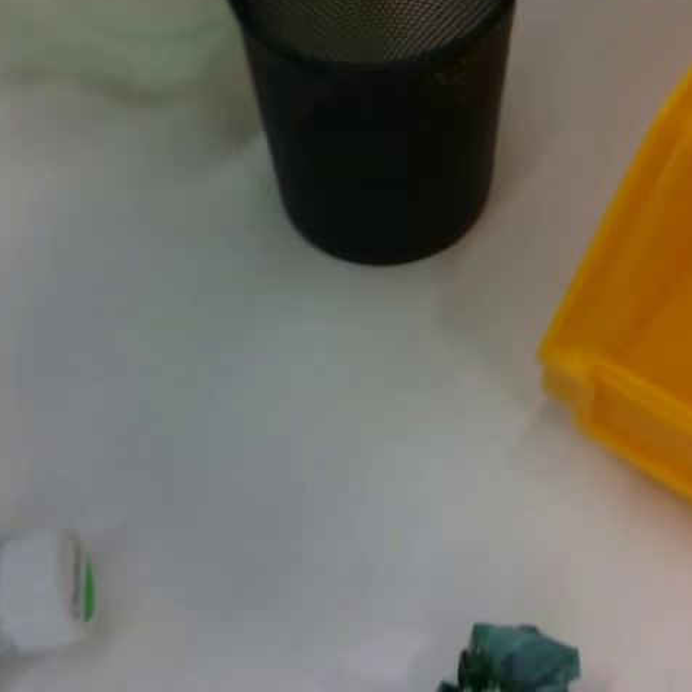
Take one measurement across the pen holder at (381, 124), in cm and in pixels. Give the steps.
Actual size ≈ 7.5 cm
Edge pixels: (264, 128), (497, 128)
Size in pixels = 497 - 264 = 233 px
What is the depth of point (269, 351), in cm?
31.3
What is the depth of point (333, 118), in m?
0.25
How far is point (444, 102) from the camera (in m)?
0.25
